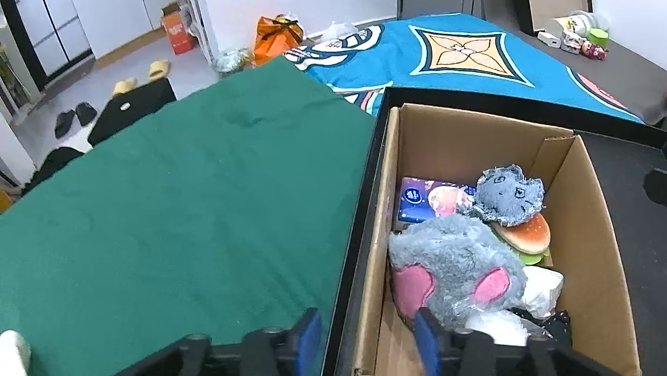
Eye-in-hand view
1. When the plush seen at (450, 265) is dragged toward the photo's centre, which side of it trails, right or left?
Right.
2. A hand reaching in from which edge of the photo is more likely to knock the green cloth seen at (211, 218), left or right?
Left.
